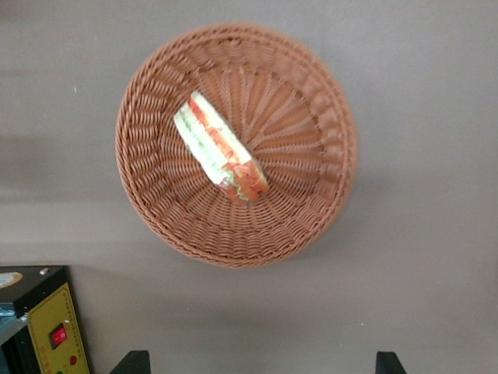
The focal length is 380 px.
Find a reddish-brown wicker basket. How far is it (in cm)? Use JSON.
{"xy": [302, 199], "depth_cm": 52.4}
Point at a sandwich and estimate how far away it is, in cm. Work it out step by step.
Position in the image: (220, 149)
Edges: (200, 164), (236, 136)
Span in the image = sqrt((236 - 200)^2 + (164 - 136)^2) = 46 px
Real span ≈ 5.2 cm
Distance from the camera = focal length * real span / span in the image = 380 * 5.2 / 46 = 43.0 cm
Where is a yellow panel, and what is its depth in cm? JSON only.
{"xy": [55, 338], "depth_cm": 54.1}
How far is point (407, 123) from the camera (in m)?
0.507
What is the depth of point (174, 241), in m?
0.502
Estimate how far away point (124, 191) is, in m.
0.538
